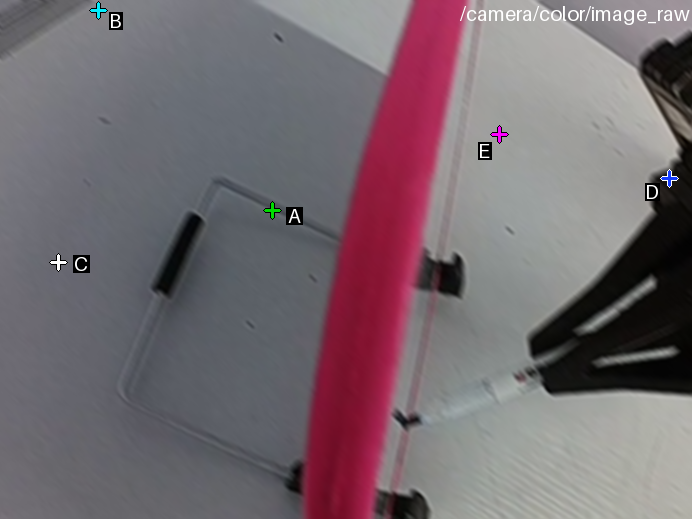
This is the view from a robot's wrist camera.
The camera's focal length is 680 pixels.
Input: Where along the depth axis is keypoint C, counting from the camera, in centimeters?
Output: Estimated at 36.9 centimetres.
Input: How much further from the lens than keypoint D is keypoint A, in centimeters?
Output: It's 18.3 centimetres deeper.
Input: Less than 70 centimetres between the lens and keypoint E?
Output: yep
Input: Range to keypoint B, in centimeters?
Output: 49.3 centimetres from the camera.
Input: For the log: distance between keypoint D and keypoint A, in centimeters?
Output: approx 25.5 centimetres
